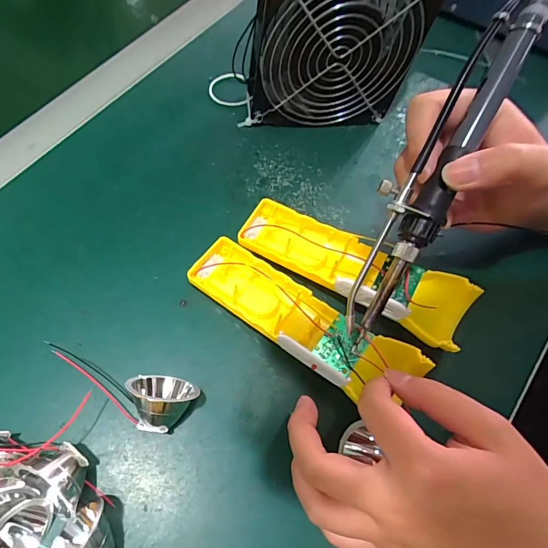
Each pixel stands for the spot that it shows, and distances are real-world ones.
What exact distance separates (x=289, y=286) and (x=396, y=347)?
0.079 meters

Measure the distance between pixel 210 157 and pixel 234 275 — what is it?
118mm

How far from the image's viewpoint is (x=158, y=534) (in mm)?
200

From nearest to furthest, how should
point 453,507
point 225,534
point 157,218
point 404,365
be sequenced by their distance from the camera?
point 453,507, point 225,534, point 404,365, point 157,218

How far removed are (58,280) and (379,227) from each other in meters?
0.249

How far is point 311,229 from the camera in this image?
30.3 centimetres

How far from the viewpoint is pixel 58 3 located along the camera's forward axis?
2.581 feet

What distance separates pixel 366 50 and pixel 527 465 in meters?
0.283

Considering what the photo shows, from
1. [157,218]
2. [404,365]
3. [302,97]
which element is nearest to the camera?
[404,365]

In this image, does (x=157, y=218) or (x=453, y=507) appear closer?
(x=453, y=507)

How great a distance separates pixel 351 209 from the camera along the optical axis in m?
0.331

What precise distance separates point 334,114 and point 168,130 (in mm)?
145

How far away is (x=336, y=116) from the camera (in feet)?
1.189

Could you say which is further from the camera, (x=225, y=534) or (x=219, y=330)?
(x=219, y=330)

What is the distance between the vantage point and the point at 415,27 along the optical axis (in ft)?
1.004

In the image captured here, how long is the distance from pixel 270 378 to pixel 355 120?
24.6 cm

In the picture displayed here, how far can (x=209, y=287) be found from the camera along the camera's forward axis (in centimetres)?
26.8

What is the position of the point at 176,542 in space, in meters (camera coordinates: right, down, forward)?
(-0.057, 0.156, 0.200)

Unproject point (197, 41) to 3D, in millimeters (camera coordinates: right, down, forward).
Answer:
(-81, -230, 402)

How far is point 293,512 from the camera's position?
217 mm

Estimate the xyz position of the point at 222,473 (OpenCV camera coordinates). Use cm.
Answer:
(-3.2, 12.4, 22.2)

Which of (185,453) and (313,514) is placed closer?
(313,514)

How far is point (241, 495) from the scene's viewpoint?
0.219 metres
